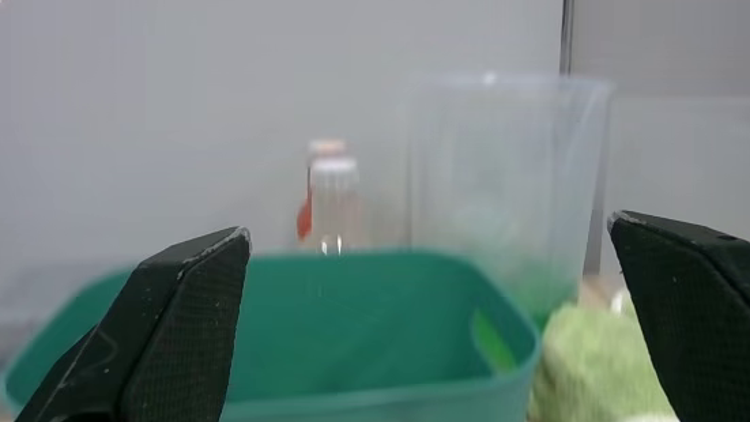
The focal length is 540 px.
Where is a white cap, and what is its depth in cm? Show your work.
Location: (334, 173)
Edge pixels: (311, 173), (357, 173)
Apparent size = 357 - 311 = 46 px
True size ≈ 4.0 cm
Distance from the camera = focal length · true size / apparent size = 540 · 4.0 / 46 = 47.0 cm
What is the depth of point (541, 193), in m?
0.46
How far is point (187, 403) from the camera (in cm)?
7.0
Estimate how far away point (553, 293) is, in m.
0.49
